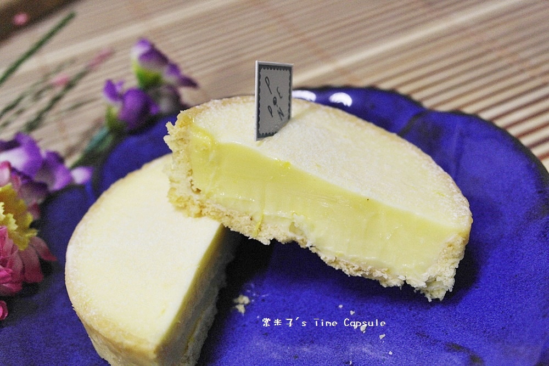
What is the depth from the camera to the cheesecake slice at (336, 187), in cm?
19.1
